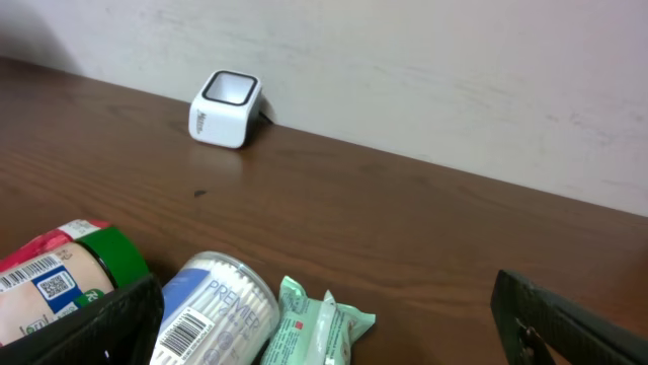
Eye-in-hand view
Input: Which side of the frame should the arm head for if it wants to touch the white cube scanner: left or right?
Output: Left
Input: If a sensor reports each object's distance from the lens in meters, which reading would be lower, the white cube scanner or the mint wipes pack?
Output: The mint wipes pack
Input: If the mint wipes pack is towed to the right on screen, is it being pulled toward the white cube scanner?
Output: No
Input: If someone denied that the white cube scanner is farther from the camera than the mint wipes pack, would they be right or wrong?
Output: Wrong
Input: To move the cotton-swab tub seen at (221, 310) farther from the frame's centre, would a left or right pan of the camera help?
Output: Right
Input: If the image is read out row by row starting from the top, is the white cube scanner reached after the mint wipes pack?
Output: No
